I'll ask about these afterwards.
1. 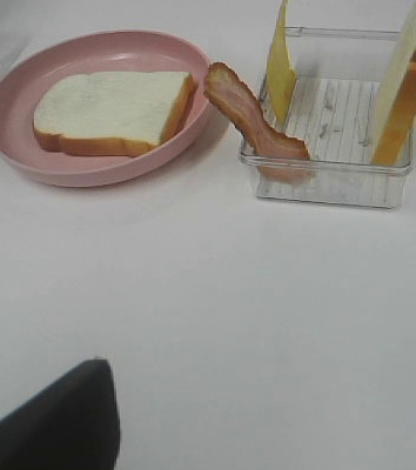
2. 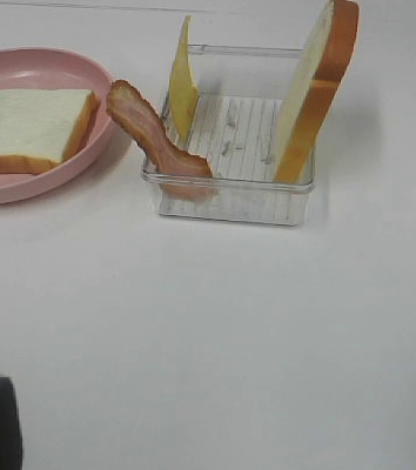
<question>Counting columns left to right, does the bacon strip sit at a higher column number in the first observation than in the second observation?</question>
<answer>Yes</answer>
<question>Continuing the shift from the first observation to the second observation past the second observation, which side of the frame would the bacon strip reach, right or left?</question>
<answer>Left</answer>
